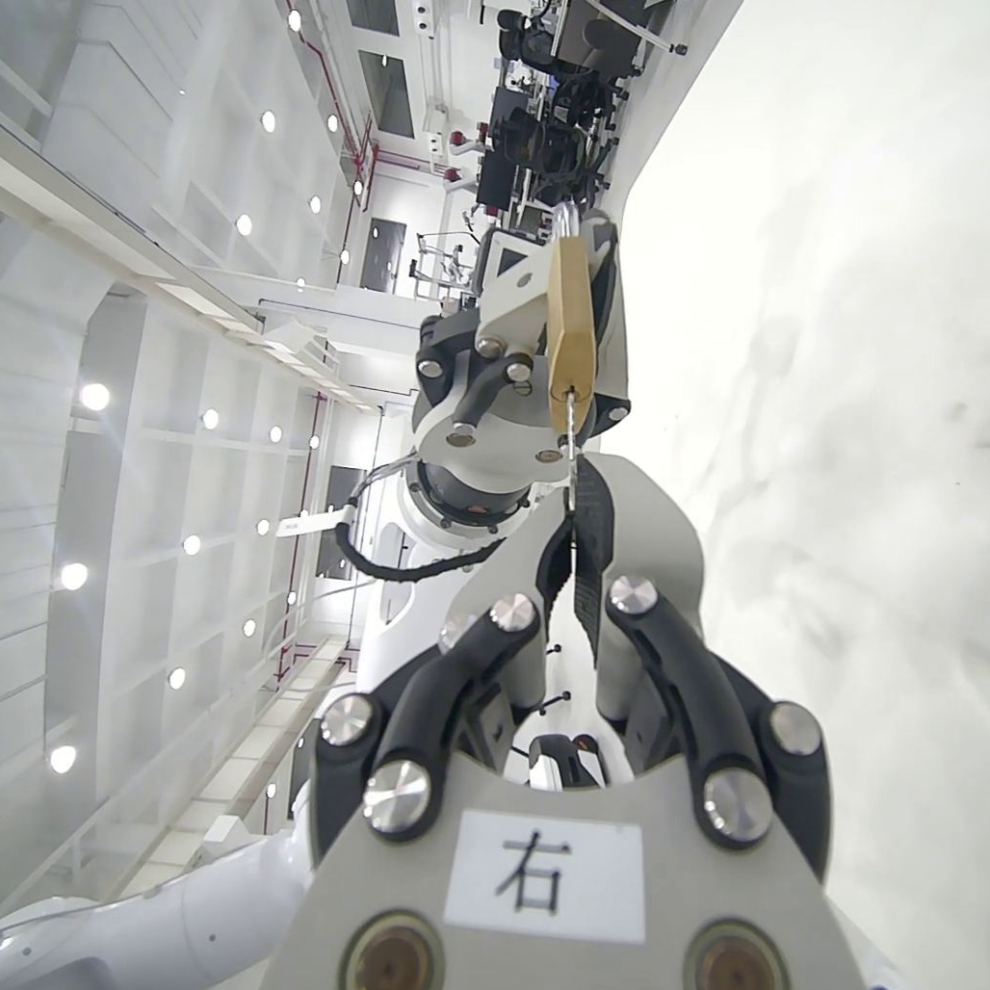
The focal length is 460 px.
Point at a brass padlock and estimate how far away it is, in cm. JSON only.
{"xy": [572, 327], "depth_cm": 11.5}
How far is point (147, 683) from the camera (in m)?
3.79
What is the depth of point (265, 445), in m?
5.40
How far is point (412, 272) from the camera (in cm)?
566.6
